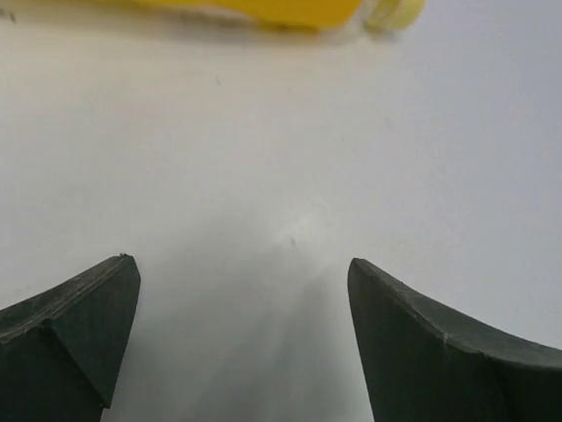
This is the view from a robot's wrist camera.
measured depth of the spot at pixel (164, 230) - 6.4 inches
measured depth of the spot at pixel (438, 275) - 8.0 inches
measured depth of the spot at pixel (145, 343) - 5.7 inches
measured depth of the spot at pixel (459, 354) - 2.8 inches
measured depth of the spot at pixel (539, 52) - 12.1 inches
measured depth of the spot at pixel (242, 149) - 7.4 inches
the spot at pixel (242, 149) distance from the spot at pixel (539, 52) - 9.6 inches
